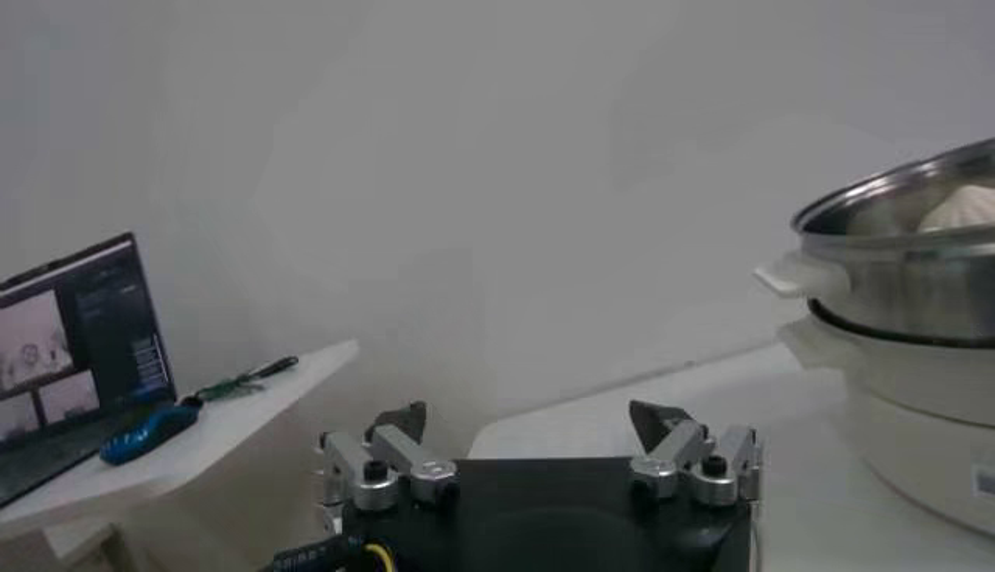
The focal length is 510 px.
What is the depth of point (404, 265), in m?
0.786
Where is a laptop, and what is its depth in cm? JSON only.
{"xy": [84, 366], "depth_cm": 72.9}
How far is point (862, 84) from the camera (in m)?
0.642
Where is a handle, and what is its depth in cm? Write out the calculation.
Location: (799, 274)
Edges: (754, 274), (848, 274)
Apparent span = 848 - 754 = 94 px
Real span ≈ 7.3 cm
Depth = focal length × real span / apparent span = 510 × 7.3 / 94 = 39.6 cm
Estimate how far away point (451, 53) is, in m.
0.711
